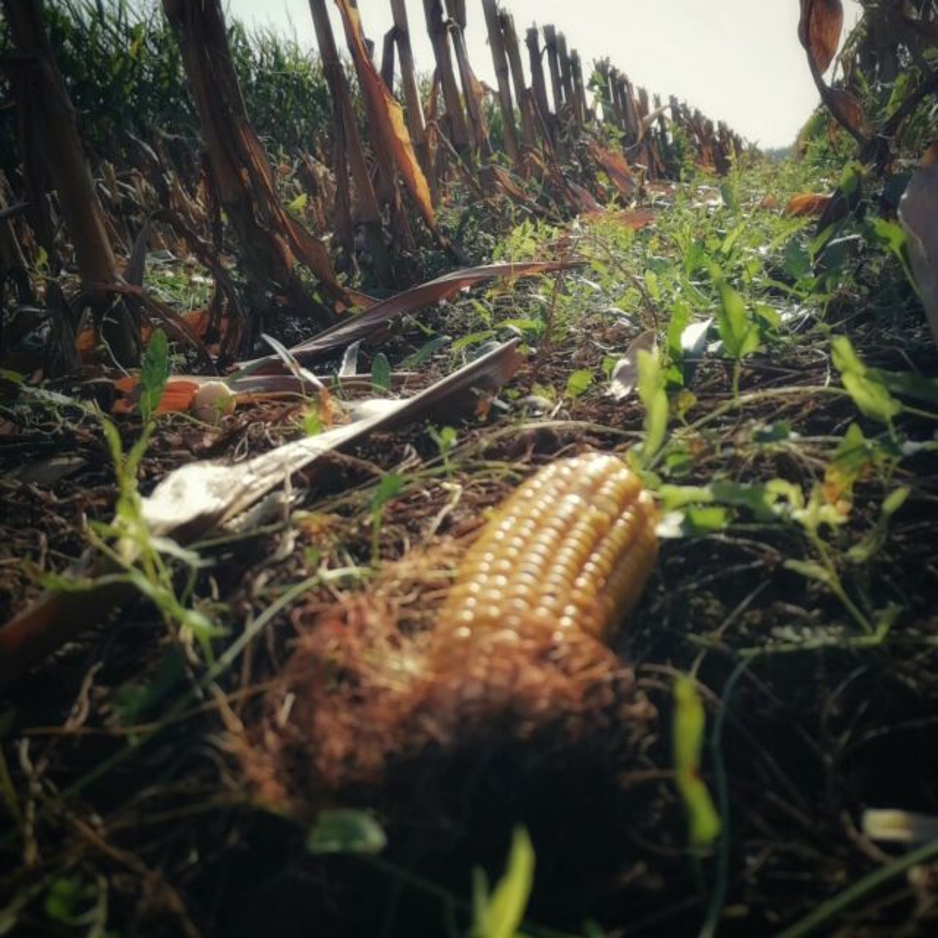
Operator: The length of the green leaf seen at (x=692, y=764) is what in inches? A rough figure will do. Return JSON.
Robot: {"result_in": 2}
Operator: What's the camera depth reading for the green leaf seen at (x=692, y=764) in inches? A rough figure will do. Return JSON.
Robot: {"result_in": 11}
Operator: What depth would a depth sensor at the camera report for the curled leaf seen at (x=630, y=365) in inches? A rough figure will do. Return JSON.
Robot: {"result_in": 24}
